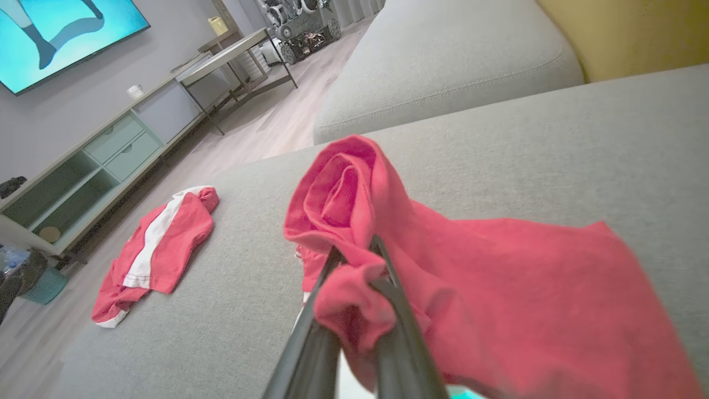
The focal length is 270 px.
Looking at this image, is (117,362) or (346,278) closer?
(346,278)

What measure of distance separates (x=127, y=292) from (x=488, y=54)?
0.71 meters

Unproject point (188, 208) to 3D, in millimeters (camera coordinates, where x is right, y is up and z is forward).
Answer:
(-261, 21, 426)

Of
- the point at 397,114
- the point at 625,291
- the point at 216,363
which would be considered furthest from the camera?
the point at 397,114

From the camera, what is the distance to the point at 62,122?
67.75 inches

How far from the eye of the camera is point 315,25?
2897mm

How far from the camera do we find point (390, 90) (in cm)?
57.0

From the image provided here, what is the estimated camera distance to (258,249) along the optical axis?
0.33 metres

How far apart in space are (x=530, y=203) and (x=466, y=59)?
1.386ft

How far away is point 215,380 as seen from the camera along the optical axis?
0.810 feet

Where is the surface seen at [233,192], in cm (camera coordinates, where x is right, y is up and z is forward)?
(-21.7, 5.3, 48.5)

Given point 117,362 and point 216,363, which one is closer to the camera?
point 216,363

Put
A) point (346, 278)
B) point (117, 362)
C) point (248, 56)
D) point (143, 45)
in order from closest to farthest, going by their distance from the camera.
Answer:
point (346, 278), point (117, 362), point (143, 45), point (248, 56)

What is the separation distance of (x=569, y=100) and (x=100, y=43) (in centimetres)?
292.3

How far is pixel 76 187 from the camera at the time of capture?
1.79m

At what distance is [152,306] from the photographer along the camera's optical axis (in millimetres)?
359

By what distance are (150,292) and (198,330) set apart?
0.15 metres

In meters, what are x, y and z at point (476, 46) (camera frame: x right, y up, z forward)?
(0.237, 0.344, 0.525)

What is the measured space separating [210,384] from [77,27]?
283.5cm

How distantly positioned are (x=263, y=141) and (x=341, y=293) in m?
1.82

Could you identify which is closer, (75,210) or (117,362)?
(117,362)

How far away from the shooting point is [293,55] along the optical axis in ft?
9.68

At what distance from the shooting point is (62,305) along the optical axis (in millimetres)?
1427
